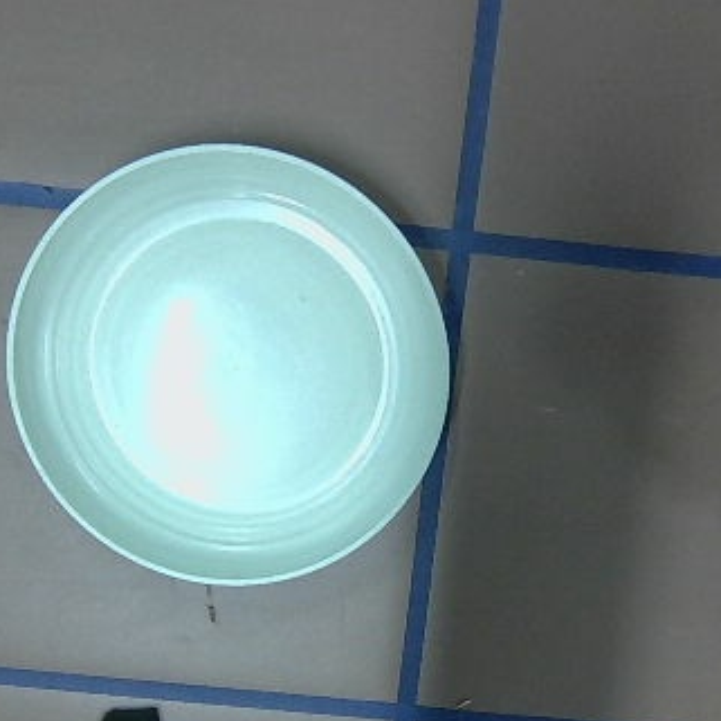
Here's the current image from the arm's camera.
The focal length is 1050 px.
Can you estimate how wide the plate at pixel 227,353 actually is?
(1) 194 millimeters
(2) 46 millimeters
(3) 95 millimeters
(1) 194 millimeters
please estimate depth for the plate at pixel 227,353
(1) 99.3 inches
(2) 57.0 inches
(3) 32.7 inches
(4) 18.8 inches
(4) 18.8 inches
